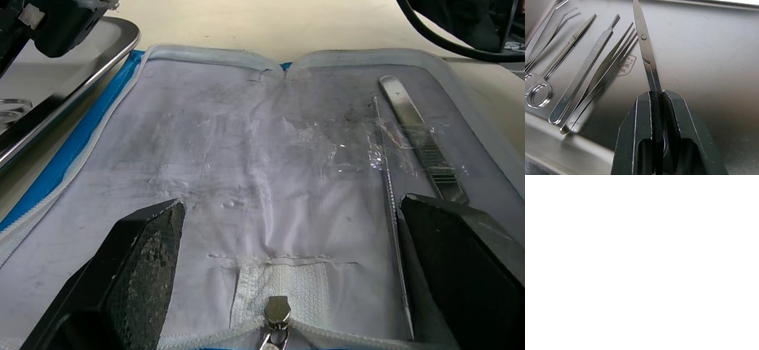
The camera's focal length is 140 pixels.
Report the depth difference of pixel [584, 30] with respect to pixel [718, 68]. Measure in cm. Tell me briefly.
Estimated 4.0 cm.
Give the depth of the metal tray @ [715, 58] relative to the camera. Measure in cm. Tell me briefly.
11.9 cm or so.
camera to pixel [577, 12] distance pls
Measure in cm. Tell me briefly.
Approximately 17.1 cm.
If I'm looking through this camera, how far away is pixel [623, 137]? Measure in cm. Tell me briefly.
Depth: 6.1 cm.
Pixel [707, 55] or pixel [671, 118]: which one is farther away from the camera? Answer in a sentence.
I think pixel [707, 55].
please estimate depth for pixel [737, 130]
Measure in cm. Tell me briefly.
Somewhere near 9.0 cm.
how far apart pixel [584, 30] and the metal tray @ [715, 58]
Measure in cm. Tell me briefly.
Roughly 13.6 cm in a straight line.
